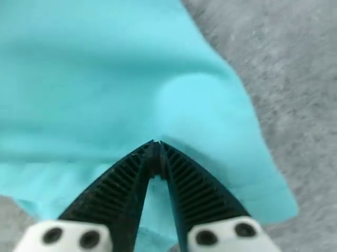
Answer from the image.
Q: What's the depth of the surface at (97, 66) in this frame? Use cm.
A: 12.9 cm
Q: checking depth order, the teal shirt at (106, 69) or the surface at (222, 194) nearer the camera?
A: the surface at (222, 194)
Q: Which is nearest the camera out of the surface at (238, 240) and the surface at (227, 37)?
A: the surface at (238, 240)
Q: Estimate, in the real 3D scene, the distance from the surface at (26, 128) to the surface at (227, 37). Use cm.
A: 12.4 cm
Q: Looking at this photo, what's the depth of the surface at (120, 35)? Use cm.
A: 12.3 cm
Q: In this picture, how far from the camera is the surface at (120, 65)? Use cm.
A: 12.9 cm
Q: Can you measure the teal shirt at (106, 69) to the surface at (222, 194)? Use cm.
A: 8.7 cm
